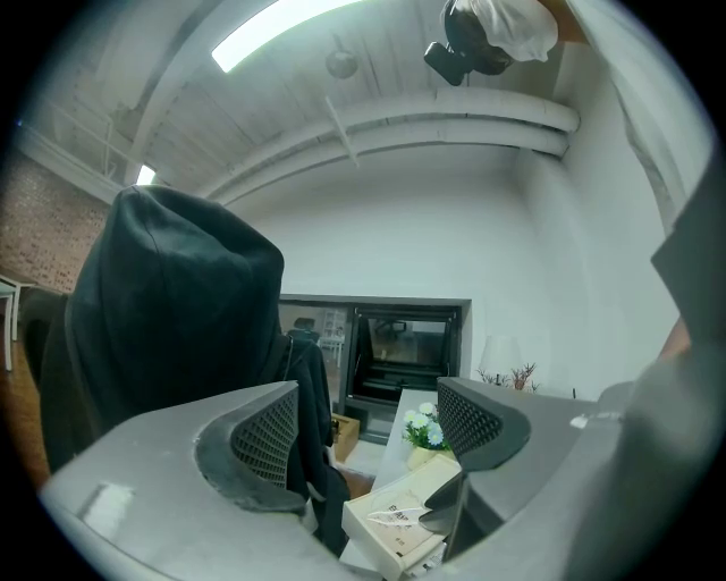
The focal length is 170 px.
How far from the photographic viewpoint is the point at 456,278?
107.0 cm

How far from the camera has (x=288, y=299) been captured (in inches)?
65.16

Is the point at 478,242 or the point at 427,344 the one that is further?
the point at 427,344

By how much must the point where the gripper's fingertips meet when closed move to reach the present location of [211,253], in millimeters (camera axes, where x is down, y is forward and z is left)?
(-91, 28, 163)

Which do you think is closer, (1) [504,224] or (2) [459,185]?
(1) [504,224]

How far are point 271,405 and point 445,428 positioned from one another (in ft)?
0.371

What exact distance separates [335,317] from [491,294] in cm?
132.4

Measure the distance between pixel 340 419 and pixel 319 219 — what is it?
5.834 feet

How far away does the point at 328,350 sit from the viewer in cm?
160.1

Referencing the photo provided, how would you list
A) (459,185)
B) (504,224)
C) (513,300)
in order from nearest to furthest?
1. (513,300)
2. (504,224)
3. (459,185)

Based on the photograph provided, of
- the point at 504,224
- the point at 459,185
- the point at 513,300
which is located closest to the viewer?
the point at 513,300

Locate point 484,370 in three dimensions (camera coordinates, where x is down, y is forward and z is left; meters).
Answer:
(0.358, 0.632, -0.539)

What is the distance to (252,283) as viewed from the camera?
0.183 meters

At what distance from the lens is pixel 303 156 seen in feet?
3.801

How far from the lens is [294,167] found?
1217 mm

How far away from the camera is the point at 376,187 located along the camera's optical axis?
4.859 feet

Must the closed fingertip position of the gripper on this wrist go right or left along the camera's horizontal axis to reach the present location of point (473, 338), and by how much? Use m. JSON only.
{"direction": "right", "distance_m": 0.663}

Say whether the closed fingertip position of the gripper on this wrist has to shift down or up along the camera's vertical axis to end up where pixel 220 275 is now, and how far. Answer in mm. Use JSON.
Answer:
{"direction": "up", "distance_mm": 69}

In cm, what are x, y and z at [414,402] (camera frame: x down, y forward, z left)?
(58.9, 79.0, -26.4)

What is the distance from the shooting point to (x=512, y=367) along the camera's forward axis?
1.850 ft

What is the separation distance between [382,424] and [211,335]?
1475 mm

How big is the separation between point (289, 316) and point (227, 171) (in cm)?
169.6

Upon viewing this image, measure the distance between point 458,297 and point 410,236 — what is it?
1.895 feet

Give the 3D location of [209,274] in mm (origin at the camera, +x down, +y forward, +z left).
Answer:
(-16, 132, 151)

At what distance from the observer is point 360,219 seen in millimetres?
1436

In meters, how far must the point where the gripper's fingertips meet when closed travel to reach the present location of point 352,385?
1.468

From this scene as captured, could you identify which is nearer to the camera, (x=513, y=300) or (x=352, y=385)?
(x=513, y=300)
